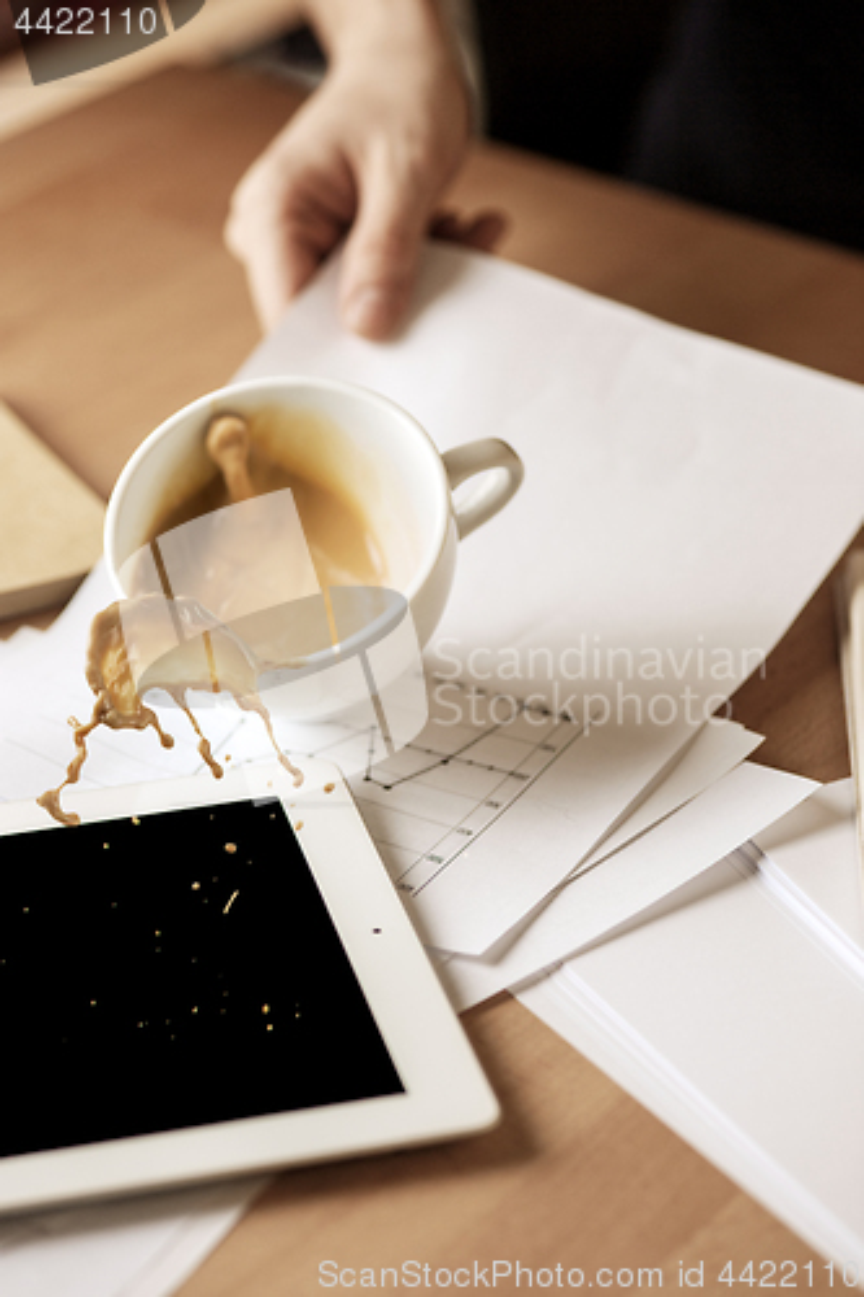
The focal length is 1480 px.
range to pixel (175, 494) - 0.396 m
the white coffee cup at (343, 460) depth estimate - 0.422 m
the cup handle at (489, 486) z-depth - 0.430 m
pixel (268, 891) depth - 0.379 m
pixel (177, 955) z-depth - 0.366 m
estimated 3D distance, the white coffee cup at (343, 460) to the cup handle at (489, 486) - 0.043 m
